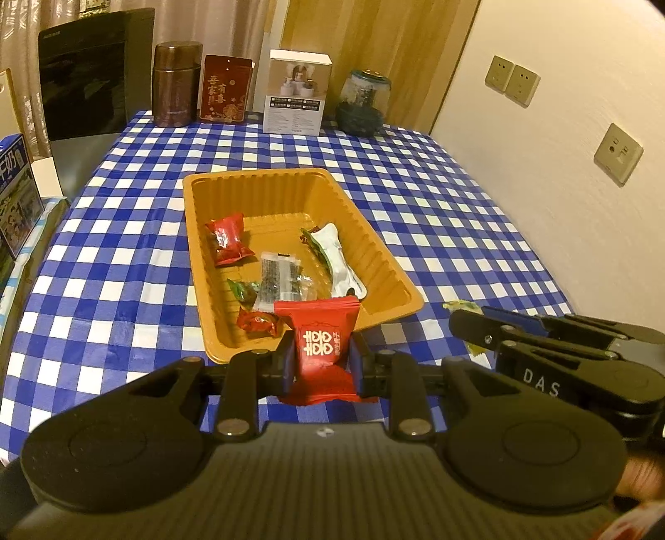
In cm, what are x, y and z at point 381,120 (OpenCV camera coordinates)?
(14.8, -36.3, 72.3)

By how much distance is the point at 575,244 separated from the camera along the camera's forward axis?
45.5 centimetres

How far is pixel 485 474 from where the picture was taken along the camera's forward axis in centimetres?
4.1

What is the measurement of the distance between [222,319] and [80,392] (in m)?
0.171

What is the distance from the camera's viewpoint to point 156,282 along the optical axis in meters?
0.325

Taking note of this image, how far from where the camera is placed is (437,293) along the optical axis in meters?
0.413

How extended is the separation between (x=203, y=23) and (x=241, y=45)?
0.243m

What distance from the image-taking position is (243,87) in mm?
597

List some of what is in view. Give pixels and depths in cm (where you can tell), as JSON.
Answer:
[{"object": "orange tray", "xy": [374, 245], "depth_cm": 35.8}, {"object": "white box", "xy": [297, 98], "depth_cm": 61.2}, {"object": "brown canister", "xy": [173, 85], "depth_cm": 53.7}, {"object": "wall", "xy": [561, 166], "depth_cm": 47.0}, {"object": "clear dark packet", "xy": [279, 281]}, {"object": "red box", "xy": [227, 89], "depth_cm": 59.0}]

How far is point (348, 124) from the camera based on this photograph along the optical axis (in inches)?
28.29

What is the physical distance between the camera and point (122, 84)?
618 millimetres

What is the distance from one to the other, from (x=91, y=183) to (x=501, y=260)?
743 mm

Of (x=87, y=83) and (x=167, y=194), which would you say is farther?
(x=87, y=83)

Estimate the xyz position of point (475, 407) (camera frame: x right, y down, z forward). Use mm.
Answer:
(37, 35, 63)

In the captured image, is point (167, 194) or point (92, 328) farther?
point (167, 194)

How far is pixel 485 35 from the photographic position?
59.2cm

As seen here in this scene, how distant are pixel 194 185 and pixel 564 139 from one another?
2.236ft

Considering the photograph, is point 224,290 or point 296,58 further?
point 296,58
